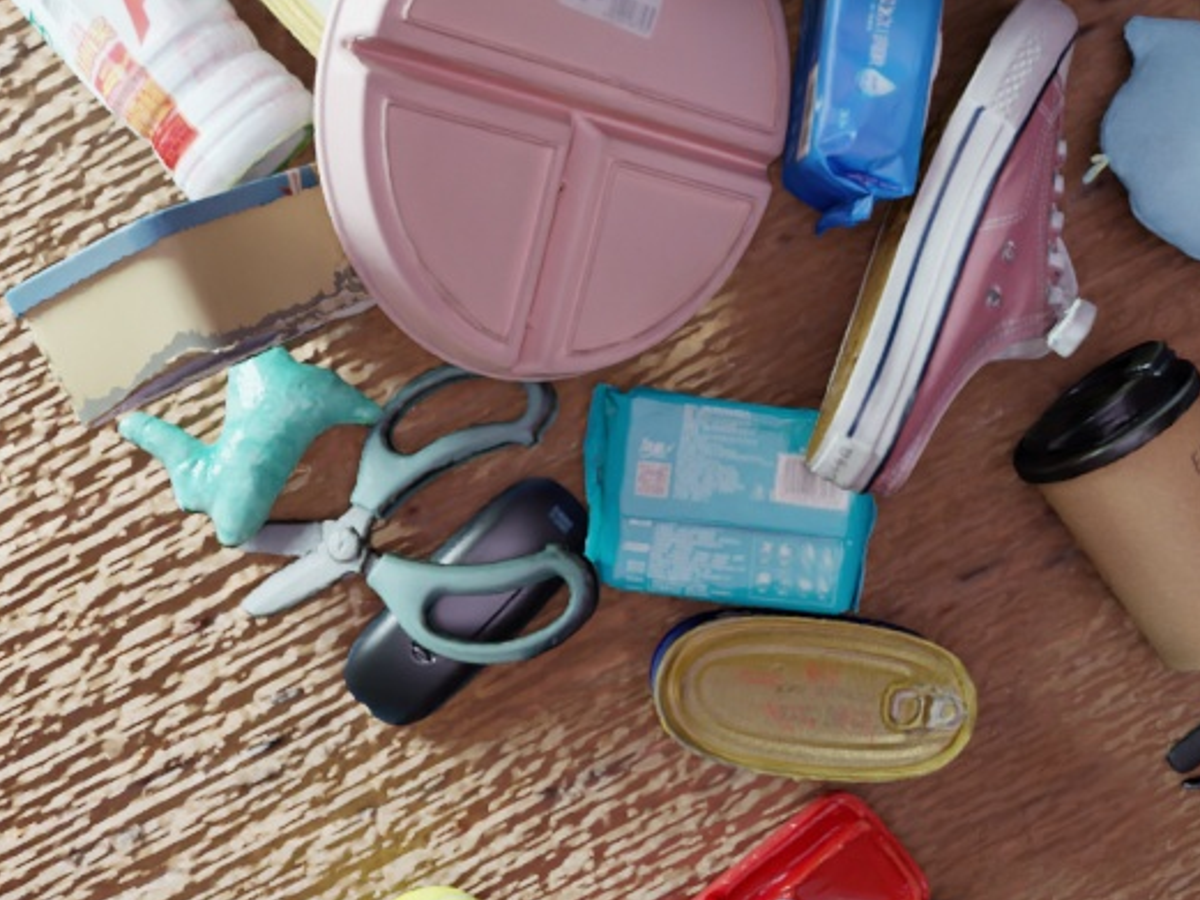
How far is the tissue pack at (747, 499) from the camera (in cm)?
95.1
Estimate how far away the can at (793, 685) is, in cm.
97.3
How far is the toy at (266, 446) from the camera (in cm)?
92.5
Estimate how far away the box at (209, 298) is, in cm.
83.7
